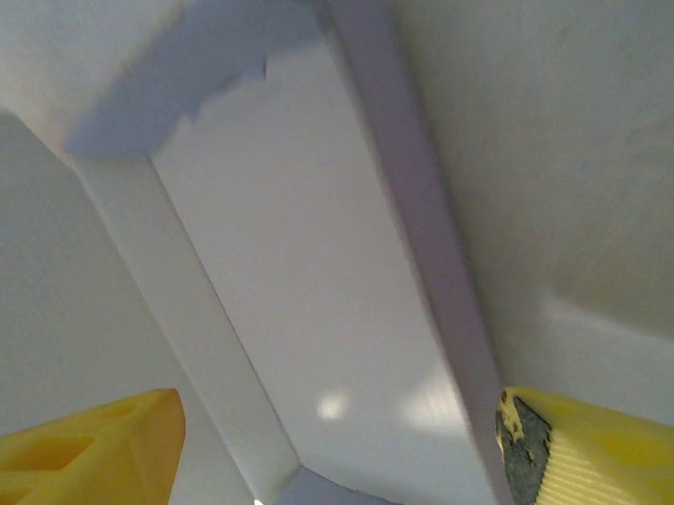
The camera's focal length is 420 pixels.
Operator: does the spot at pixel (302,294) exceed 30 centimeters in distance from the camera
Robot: No.
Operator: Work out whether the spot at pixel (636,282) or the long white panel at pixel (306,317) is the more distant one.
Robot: It's the long white panel at pixel (306,317).
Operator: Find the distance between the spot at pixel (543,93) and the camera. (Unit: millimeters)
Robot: Looks like 85 millimeters.
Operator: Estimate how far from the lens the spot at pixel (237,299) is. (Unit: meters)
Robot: Around 0.193 meters.
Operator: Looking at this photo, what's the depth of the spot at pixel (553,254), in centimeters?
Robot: The camera is 9.9 centimeters from the spot at pixel (553,254).
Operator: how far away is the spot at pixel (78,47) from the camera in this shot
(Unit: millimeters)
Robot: 177 millimeters.
